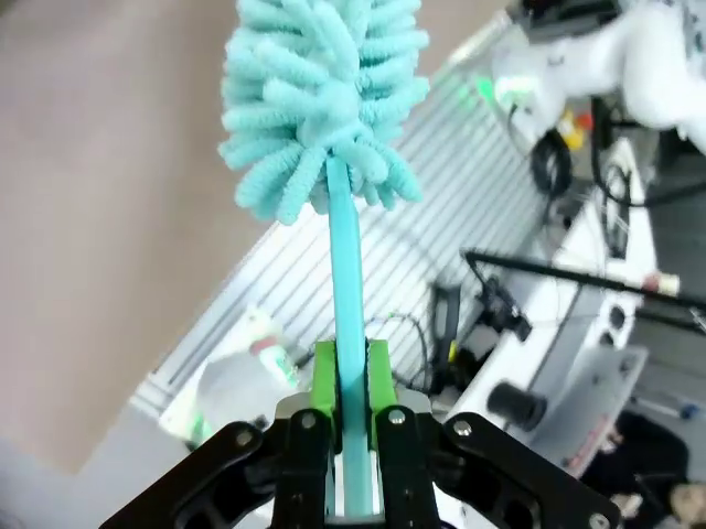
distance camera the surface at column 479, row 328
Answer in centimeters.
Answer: 82.8 centimetres
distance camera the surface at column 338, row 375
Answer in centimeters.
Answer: 12.9 centimetres
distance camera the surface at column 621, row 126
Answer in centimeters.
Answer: 220.8 centimetres
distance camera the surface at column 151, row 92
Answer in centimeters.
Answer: 33.7 centimetres
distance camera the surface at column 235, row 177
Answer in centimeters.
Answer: 40.3 centimetres
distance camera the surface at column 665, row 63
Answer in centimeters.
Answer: 42.2 centimetres
